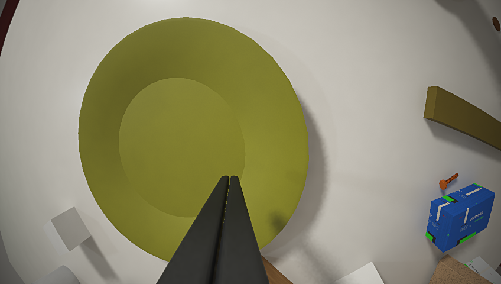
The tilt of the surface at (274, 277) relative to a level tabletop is 90°.
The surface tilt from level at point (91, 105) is 19°.
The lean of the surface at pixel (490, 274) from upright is 0°.
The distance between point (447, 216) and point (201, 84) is 23.1 cm.
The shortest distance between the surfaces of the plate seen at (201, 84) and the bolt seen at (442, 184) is 13.8 cm.
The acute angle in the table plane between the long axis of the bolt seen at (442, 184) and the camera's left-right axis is 23°.
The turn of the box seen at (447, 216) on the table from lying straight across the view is 10°.
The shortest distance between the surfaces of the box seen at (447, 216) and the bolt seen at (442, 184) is 1.0 cm.
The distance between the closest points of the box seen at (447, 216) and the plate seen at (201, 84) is 13.6 cm.
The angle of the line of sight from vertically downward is 11°.
